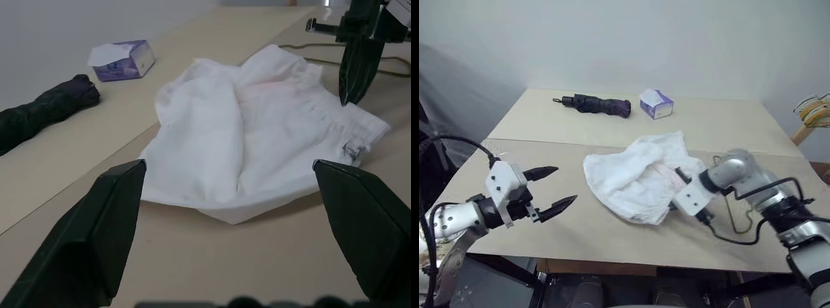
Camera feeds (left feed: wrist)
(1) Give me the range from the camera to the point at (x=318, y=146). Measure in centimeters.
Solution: 25.9 cm.
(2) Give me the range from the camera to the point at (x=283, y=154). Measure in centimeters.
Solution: 25.9 cm.
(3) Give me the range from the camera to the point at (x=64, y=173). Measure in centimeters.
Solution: 36.0 cm.
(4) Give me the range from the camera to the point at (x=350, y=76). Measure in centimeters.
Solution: 28.0 cm.
